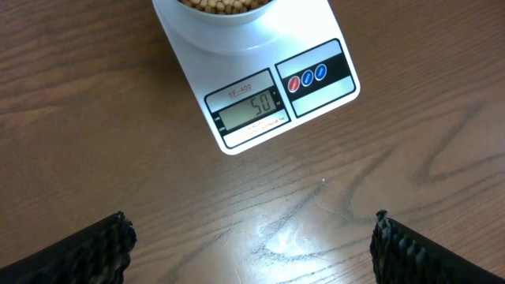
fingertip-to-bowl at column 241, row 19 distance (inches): 6.1
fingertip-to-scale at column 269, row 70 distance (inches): 6.9
